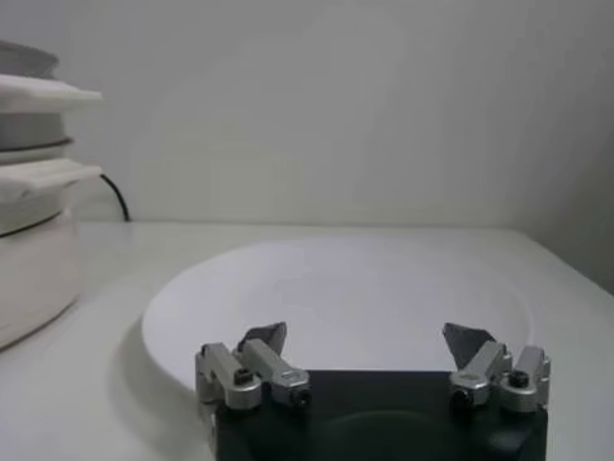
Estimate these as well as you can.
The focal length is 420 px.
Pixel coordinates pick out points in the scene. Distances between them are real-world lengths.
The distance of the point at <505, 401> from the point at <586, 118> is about 62 centimetres.
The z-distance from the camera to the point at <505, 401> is 14 centimetres.
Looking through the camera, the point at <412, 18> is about 57 centimetres away.
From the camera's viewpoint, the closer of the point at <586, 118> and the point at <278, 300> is the point at <278, 300>.
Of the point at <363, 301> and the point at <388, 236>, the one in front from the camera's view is the point at <363, 301>.
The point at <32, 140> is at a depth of 34 centimetres.
